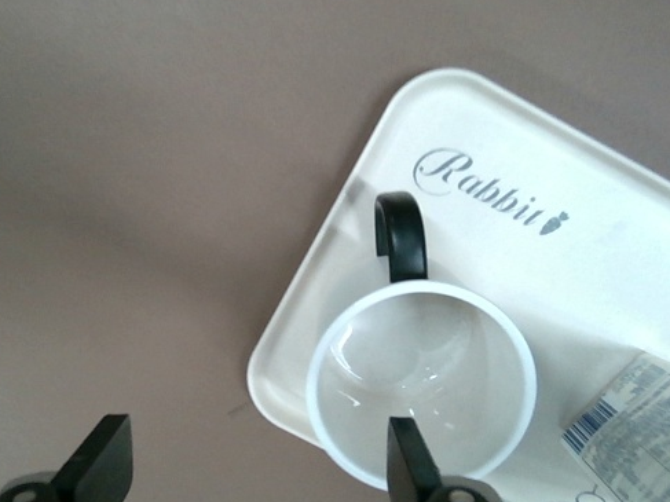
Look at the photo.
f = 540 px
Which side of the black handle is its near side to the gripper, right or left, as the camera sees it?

Left

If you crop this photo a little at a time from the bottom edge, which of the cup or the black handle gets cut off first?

The cup

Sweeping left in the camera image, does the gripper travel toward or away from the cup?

Away from

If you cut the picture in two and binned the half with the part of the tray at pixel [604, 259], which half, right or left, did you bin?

Right

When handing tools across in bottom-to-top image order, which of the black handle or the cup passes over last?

The black handle

